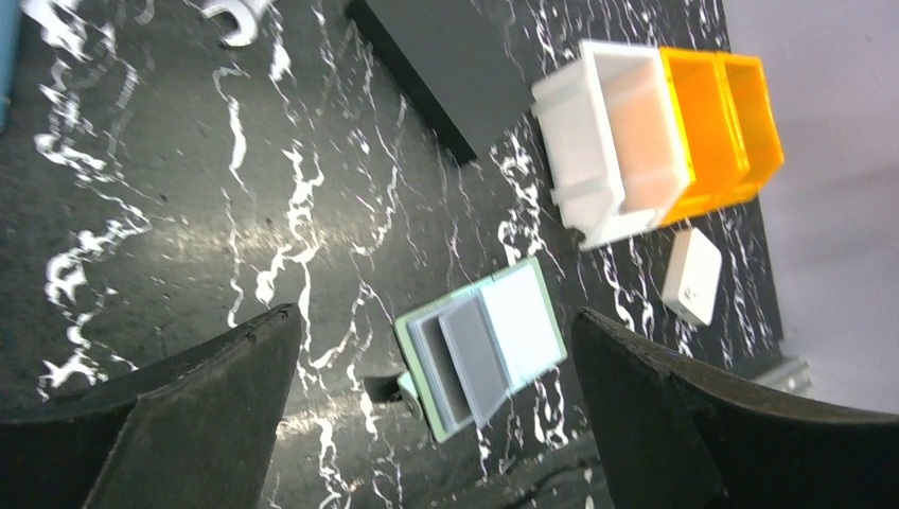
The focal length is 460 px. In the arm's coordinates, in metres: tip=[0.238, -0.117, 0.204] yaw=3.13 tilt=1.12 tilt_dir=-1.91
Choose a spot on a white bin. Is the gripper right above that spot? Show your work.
White bin: at (603, 110)
Going straight down, the gripper lands at: (277, 319)
Gap right in the picture ≈ 0.246 m
Gap up in the picture ≈ 0.183 m
Picture right, in the arm's axes = (cos(yaw), sin(yaw)) = (cos(3.13), sin(3.13)) = (-1.000, 0.012)
Picture up, in the arm's axes = (-sin(yaw), cos(yaw)) = (-0.012, -1.000)
Move = gap right × picture right + gap up × picture up = 0.246 × (-1.000, 0.012) + 0.183 × (-0.012, -1.000) = (-0.248, -0.180) m
Goal = tip + move = (0.238, -0.117) + (-0.248, -0.180) = (-0.010, -0.297) m
Distance to move = √((-0.248)² + (-0.180)²) = 0.306 m
Lined up (within 0.02 m)? 0.306 ≥ 0.02, so no
